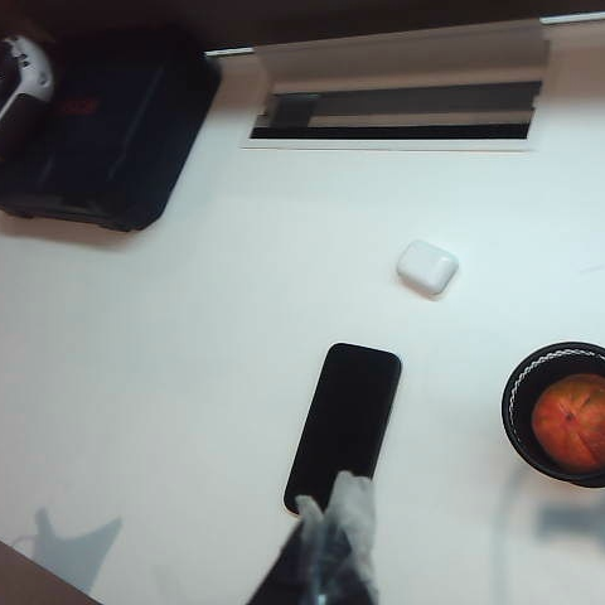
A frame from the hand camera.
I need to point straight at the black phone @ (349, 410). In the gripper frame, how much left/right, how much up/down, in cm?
left 2.2 centimeters; down 28.9 centimeters
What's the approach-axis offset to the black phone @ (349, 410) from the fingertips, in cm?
~34.4 centimeters
